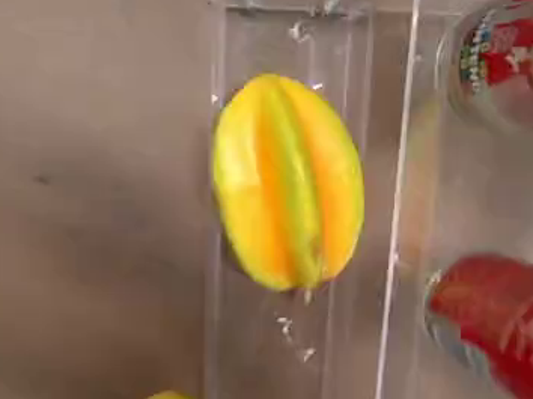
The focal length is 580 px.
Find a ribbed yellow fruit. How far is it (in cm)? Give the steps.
Pixel: (289, 184)
Edge pixels: (287, 77), (287, 289)
Apparent span = 289 − 77 = 212 px
Physical span ≈ 10.0 cm
Depth = focal length × physical span / apparent span = 580 × 10.0 / 212 = 27.4 cm
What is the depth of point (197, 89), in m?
0.30
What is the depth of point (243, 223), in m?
0.27
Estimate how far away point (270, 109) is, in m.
0.26
